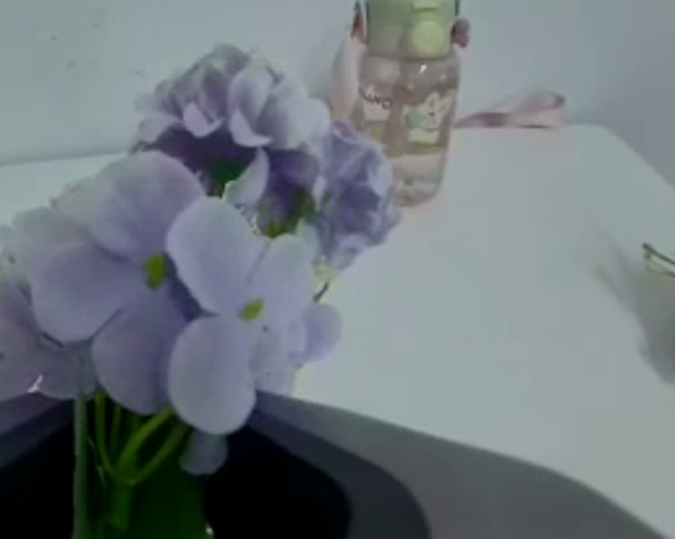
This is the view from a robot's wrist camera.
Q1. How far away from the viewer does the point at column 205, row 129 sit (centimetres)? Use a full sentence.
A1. The point at column 205, row 129 is at a depth of 8.9 cm.

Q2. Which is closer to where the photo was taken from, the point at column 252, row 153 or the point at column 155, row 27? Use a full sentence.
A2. For the point at column 252, row 153 versus the point at column 155, row 27, closer to the camera is the point at column 252, row 153.

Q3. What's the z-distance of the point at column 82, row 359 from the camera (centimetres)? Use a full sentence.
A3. Looking through the camera, the point at column 82, row 359 is about 7.5 cm away.

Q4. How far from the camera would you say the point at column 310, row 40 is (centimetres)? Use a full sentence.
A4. The distance from the camera to the point at column 310, row 40 is 38.5 cm.

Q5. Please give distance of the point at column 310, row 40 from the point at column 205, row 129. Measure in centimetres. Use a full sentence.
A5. The estimated distance from the point at column 205, row 129 to the point at column 310, row 40 is 36.0 cm.

